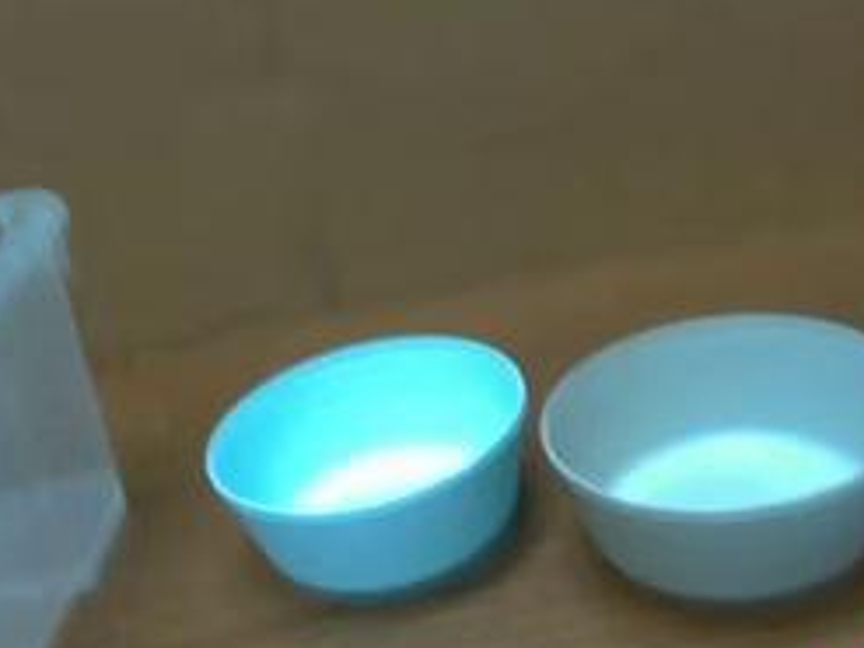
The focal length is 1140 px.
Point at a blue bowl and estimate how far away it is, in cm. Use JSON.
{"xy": [362, 460], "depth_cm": 46.8}
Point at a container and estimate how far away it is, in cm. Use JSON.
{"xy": [729, 429], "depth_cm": 42.6}
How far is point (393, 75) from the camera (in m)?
0.571
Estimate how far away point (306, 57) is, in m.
0.570
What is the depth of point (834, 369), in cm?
40.0
